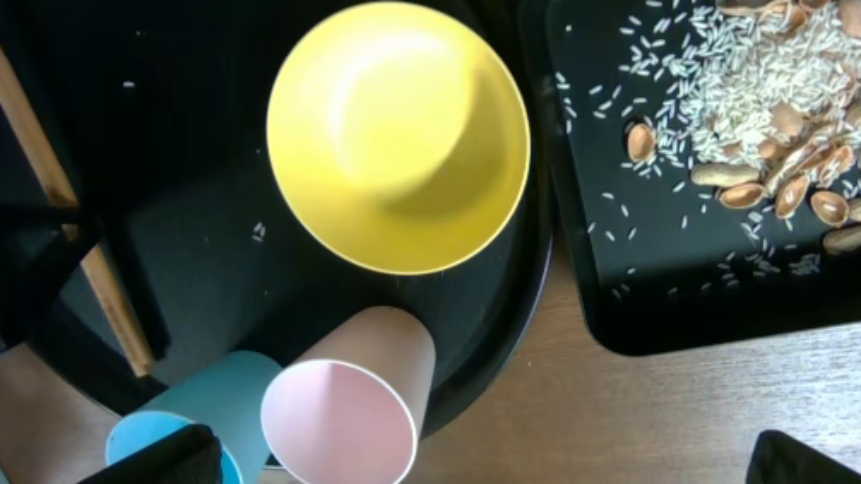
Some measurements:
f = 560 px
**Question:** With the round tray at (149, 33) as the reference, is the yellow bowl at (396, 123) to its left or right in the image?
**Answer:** Right.

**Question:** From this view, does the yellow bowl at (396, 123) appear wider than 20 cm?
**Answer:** Nope.

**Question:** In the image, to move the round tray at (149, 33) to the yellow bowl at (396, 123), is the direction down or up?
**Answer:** Down.

